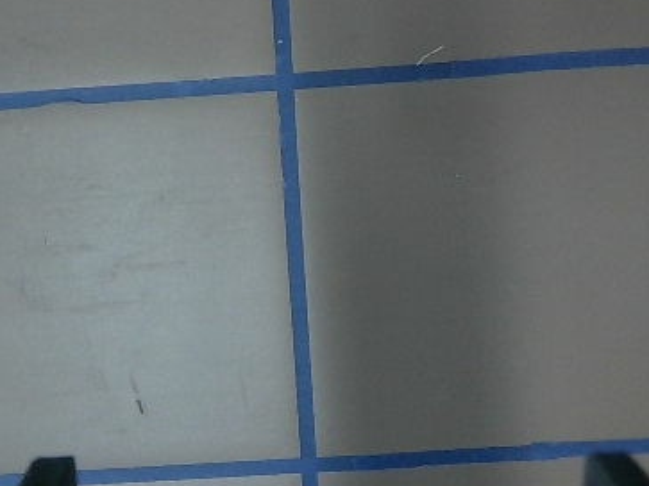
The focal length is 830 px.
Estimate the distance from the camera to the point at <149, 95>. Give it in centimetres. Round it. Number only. 48
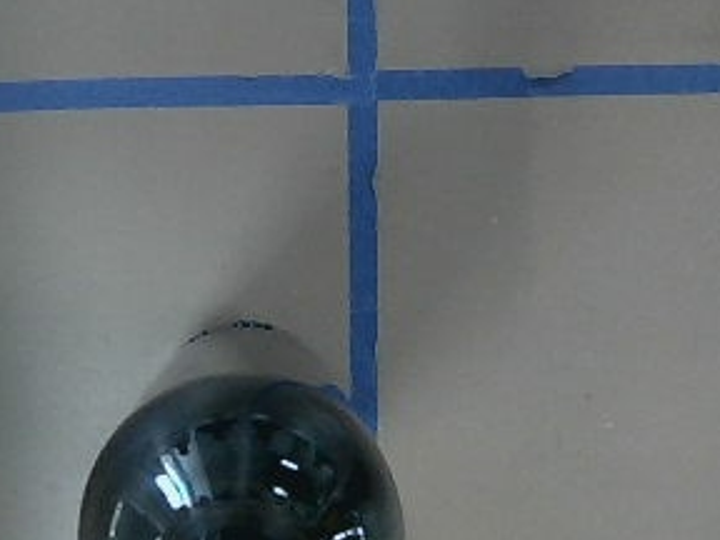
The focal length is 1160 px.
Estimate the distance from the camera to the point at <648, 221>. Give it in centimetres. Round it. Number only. 41
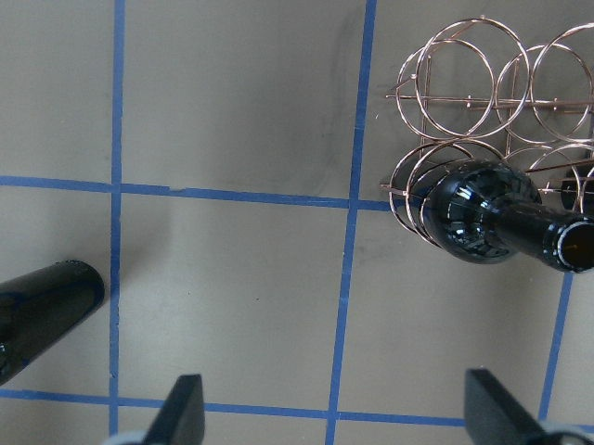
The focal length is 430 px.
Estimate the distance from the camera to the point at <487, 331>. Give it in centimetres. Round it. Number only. 47
